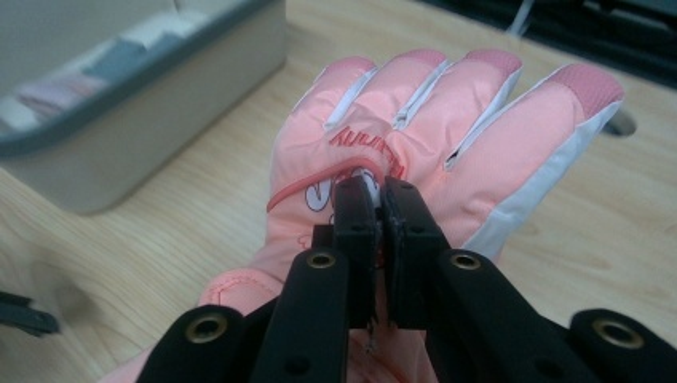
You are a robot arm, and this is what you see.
Measured from the camera, pixel x=45, y=157 sits behind pixel x=384, y=165 by 68 mm.
Seen from the camera, pixel x=299, y=75 lies further off than the pink glove located at x=447, y=120 by about 214 mm.
The camera sees pixel x=425, y=182 at a depth of 129 mm.
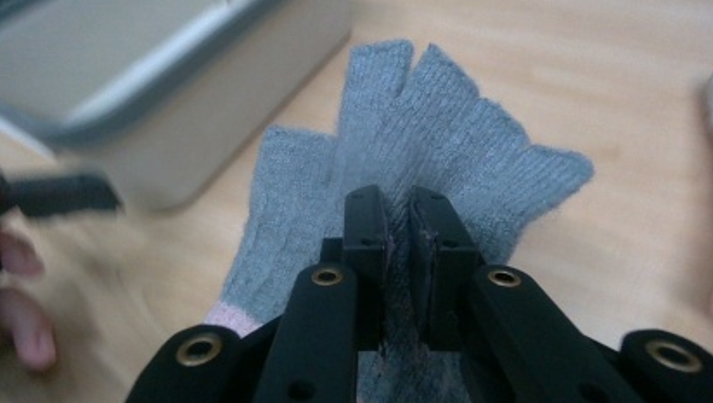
Seen from the camera, pixel x=639, y=73 lies further off than the grey glove located at x=440, y=125 by about 166 mm.
The camera sees pixel x=551, y=258 at a depth of 201 mm.
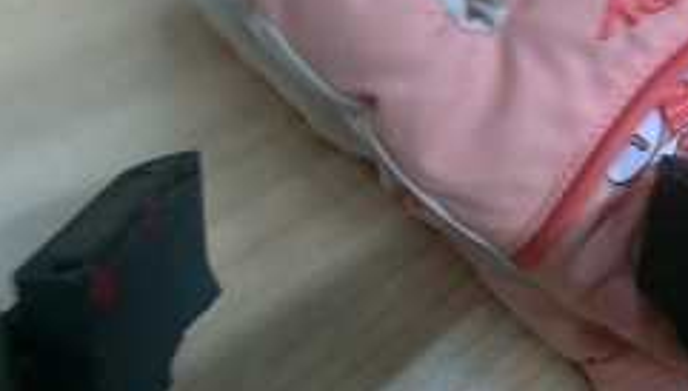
Seen from the camera, pixel x=24, y=35 lies further off than pixel x=663, y=303 by about 37 mm.
The camera sees pixel x=592, y=35 at a depth of 93 mm.
